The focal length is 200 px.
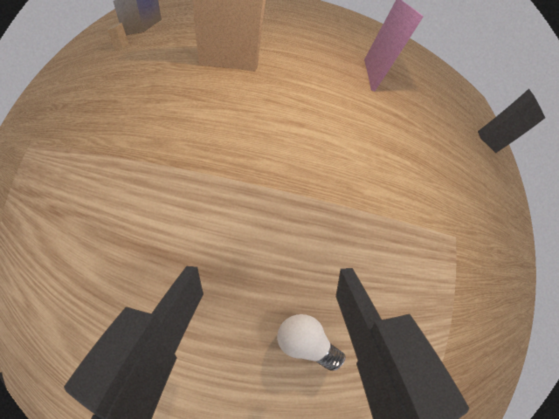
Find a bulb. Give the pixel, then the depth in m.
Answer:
(308, 342), 0.153 m

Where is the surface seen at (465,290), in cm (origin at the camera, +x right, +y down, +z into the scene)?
(132.0, 57.2, 92.6)

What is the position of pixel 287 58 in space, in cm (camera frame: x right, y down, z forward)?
(6.5, -117.8, 128.8)

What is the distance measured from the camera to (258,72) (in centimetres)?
117.8

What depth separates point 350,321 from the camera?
0.306 feet

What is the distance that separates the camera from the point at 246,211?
0.755ft

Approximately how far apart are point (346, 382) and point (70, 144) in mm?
1783

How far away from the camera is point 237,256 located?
213 millimetres

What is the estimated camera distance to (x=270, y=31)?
143.6 centimetres

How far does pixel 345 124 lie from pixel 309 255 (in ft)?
3.728

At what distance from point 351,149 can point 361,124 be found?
25.3cm

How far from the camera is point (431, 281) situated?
238mm

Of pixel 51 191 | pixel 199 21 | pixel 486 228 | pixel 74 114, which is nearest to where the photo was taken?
pixel 51 191

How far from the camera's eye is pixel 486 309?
2.976 feet

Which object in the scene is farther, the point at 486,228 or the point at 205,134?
the point at 486,228

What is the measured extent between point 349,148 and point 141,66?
1.724m

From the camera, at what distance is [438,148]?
4.170 feet

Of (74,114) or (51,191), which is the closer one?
(51,191)
